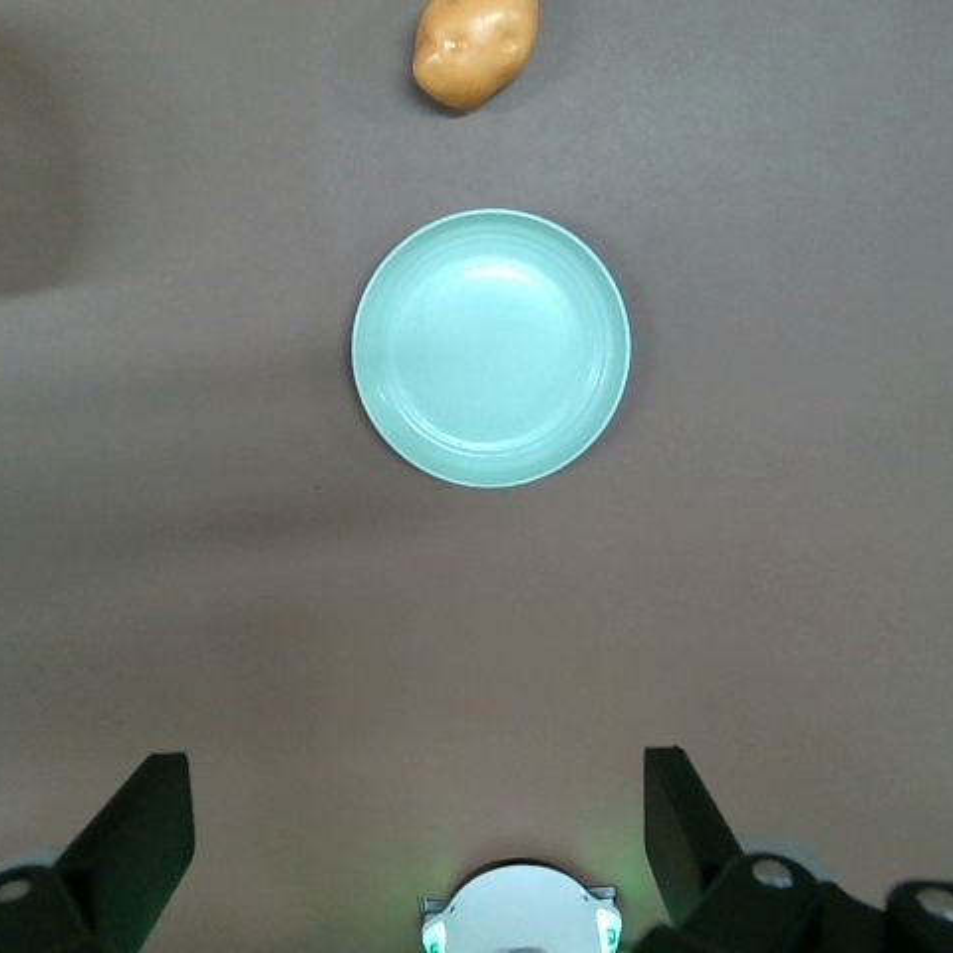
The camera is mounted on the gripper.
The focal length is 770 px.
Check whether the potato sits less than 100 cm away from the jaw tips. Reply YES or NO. YES.
